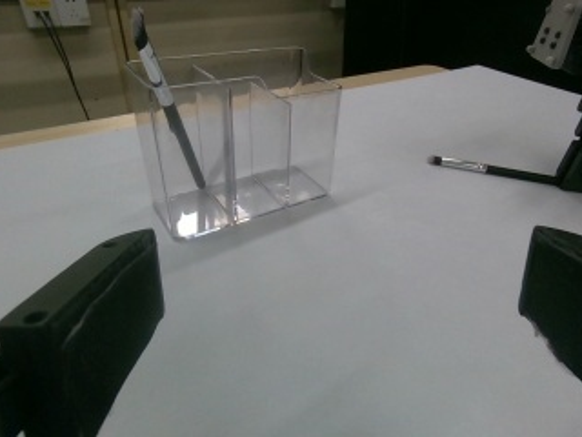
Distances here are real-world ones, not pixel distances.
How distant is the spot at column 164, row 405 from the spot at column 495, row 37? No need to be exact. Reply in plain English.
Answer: Around 133 cm.
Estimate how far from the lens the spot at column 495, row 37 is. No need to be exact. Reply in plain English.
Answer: Somewhere near 115 cm.
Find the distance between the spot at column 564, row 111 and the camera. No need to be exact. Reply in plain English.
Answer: 50 cm, roughly.
